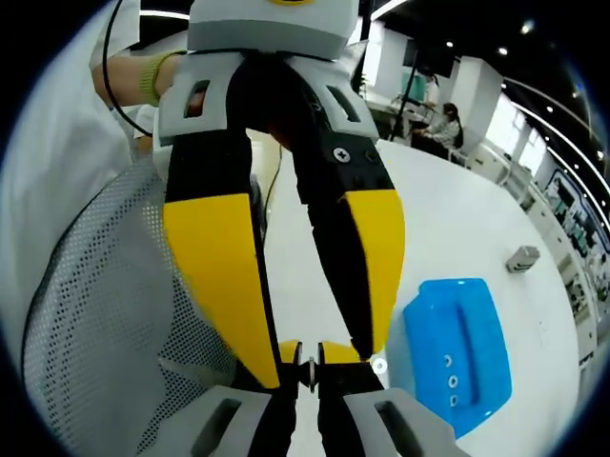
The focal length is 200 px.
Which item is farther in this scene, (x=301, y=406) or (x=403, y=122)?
(x=403, y=122)

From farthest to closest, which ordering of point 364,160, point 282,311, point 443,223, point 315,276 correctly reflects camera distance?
point 443,223
point 315,276
point 282,311
point 364,160

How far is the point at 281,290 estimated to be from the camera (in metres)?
0.211

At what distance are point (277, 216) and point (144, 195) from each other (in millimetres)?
187

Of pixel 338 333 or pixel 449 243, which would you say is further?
pixel 449 243

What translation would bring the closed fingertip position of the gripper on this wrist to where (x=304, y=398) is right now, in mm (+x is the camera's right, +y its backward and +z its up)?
(-7, -16, -76)

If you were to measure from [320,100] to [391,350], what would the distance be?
0.217 m

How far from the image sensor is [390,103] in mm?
1735

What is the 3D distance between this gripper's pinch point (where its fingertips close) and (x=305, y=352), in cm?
6.1

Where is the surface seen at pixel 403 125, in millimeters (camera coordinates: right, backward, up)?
(1081, -1784, 1341)

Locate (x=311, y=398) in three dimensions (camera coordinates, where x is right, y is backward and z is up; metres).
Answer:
(0.003, -0.142, -0.138)

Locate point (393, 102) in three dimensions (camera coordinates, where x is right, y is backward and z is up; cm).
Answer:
(91.7, -161.1, 152.0)

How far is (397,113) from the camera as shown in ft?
5.024

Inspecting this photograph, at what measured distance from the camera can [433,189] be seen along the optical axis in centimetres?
41.2

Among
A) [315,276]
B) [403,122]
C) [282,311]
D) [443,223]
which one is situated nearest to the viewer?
[282,311]

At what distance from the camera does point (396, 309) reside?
208 millimetres

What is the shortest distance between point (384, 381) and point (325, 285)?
0.410ft

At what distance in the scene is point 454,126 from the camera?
4.523 feet

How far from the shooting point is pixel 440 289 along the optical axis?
180 millimetres

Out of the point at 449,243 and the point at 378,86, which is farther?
the point at 378,86

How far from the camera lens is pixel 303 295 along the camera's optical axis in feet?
0.689

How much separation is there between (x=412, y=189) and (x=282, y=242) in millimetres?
318

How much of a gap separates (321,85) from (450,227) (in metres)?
0.383

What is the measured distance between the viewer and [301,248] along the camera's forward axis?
25.2 centimetres

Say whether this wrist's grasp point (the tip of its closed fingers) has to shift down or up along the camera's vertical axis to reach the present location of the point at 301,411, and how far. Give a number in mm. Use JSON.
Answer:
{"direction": "down", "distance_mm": 86}

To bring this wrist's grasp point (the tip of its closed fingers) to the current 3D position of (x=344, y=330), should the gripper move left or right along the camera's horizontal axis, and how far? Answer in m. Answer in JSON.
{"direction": "right", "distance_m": 0.034}

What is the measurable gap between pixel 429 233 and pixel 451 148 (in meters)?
2.081
